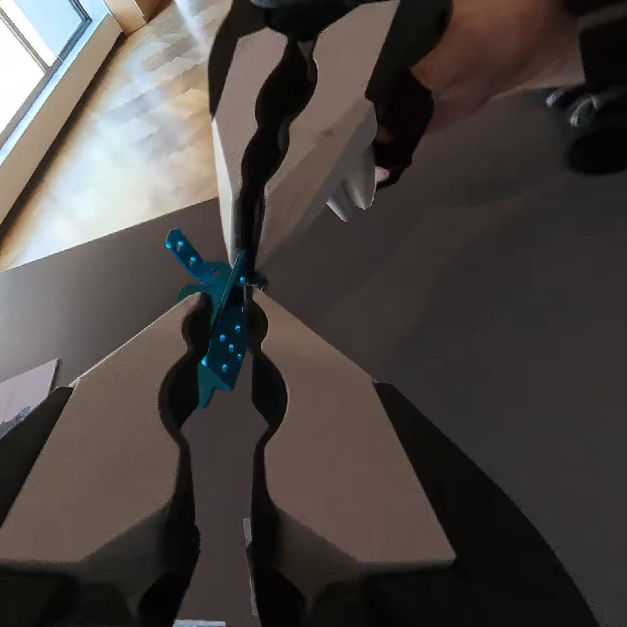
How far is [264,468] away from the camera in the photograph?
0.250ft

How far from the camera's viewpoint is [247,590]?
197 mm

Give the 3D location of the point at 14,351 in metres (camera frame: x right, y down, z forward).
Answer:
(-0.277, 0.036, 0.389)

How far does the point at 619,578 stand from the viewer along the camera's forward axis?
0.165 metres

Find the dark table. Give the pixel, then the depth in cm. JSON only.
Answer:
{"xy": [581, 385], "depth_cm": 20.6}

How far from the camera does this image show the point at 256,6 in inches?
7.83

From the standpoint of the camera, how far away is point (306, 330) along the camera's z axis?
0.114 metres

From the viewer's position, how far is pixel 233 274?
0.495ft

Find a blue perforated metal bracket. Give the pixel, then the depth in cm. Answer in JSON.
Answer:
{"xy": [225, 348], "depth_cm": 14.9}

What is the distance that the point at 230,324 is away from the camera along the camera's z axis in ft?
0.494

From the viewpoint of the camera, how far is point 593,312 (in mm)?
223
